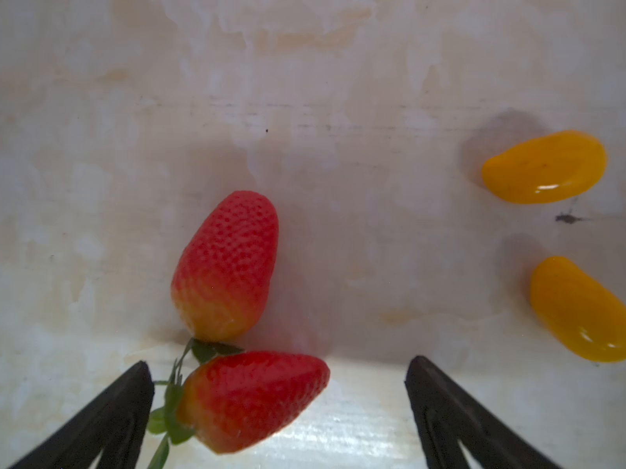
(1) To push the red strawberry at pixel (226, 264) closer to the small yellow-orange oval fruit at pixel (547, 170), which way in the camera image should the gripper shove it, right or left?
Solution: right
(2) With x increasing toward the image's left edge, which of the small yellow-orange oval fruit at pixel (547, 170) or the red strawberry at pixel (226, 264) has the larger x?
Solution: the red strawberry
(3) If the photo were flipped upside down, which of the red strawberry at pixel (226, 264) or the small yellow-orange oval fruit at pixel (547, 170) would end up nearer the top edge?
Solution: the red strawberry
